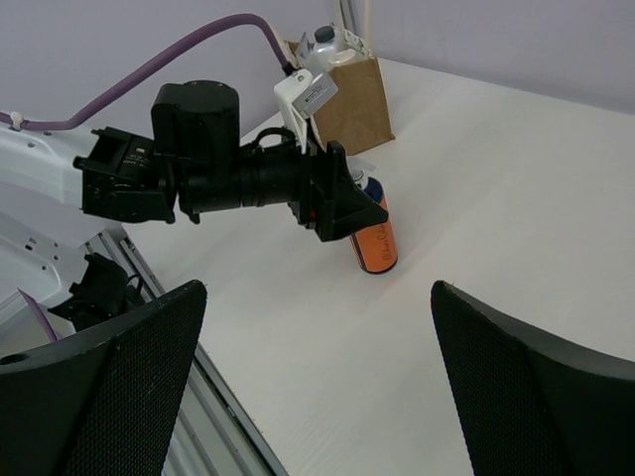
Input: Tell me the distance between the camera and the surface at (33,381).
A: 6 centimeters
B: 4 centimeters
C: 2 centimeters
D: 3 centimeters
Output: A
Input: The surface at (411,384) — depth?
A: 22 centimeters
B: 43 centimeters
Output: B
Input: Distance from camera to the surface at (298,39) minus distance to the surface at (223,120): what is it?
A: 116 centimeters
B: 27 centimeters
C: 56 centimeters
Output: C
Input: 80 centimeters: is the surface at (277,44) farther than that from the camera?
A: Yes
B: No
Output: B
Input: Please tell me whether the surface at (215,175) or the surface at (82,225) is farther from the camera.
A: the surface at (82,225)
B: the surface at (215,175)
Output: A
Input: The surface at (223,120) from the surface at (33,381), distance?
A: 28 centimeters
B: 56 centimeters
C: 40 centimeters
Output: A
